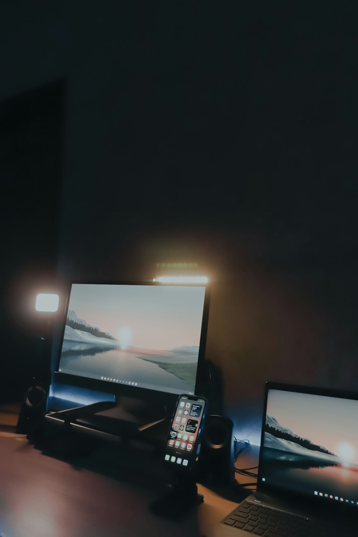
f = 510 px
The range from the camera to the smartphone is 1.1 m.
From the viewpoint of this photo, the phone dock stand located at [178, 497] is 1.1 m away.
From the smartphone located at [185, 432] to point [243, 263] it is 0.5 m.
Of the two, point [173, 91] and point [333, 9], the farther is point [173, 91].
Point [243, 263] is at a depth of 1.4 m.
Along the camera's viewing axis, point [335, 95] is 1.3 m out.
